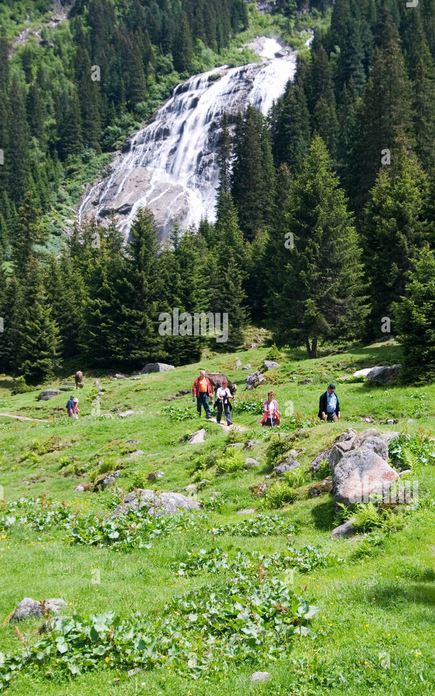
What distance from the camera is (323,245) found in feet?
145

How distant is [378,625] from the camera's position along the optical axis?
871 cm

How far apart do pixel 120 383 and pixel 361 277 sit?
20498 mm

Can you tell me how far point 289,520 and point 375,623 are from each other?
20.8 feet

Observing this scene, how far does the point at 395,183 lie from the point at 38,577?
4109cm

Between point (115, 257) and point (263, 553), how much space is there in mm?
62346

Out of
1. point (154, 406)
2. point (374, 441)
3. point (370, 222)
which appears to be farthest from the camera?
point (370, 222)

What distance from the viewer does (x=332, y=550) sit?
1224 centimetres

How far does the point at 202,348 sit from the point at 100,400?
21224mm

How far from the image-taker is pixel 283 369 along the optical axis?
37.7m

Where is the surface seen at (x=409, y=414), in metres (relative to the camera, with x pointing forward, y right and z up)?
(22.82, 7.12, -2.47)

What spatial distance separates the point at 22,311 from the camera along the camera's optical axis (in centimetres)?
7063

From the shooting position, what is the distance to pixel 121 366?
200 ft

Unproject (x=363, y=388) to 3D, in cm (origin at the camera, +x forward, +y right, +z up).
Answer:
(2848, 678, -189)

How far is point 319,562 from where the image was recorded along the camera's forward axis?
462 inches

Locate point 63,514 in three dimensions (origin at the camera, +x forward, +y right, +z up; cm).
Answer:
(1796, -462, -498)

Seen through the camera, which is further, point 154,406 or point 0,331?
point 0,331

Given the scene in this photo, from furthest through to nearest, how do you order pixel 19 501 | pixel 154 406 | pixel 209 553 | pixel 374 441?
1. pixel 154 406
2. pixel 19 501
3. pixel 374 441
4. pixel 209 553

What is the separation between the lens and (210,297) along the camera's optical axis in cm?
7123

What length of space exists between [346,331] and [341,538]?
34.6 metres

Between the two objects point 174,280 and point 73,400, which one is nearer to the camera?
point 73,400

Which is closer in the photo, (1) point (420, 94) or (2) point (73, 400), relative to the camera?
(2) point (73, 400)

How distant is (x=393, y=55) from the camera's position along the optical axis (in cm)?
7282
